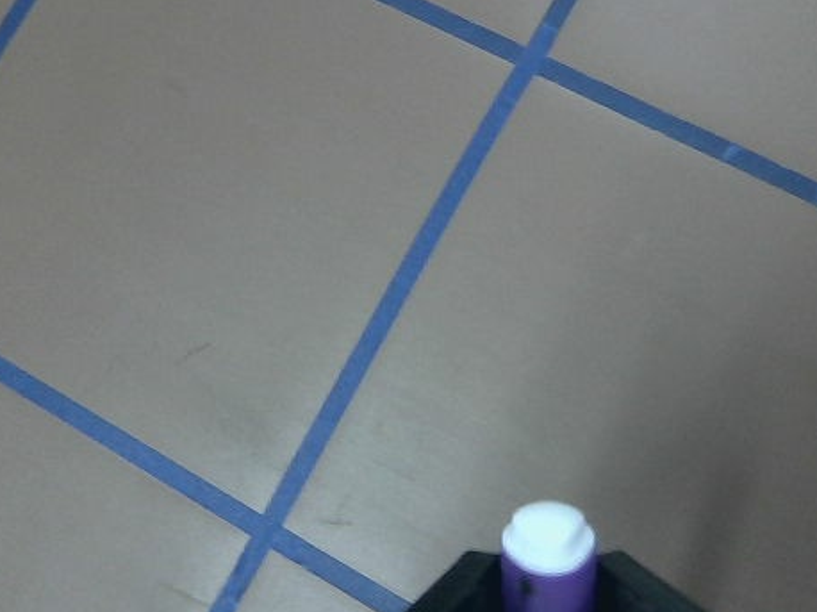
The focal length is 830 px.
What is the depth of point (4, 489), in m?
0.373
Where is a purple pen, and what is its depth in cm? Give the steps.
Pixel: (550, 541)
Edge pixels: (505, 606), (591, 606)
Span in the image = 591 - 505 = 86 px
True span ~ 1.3 cm
Depth = focal length * true span / span in the image = 830 * 1.3 / 86 = 12.5 cm
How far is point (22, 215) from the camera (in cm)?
39.4
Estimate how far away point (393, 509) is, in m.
0.356
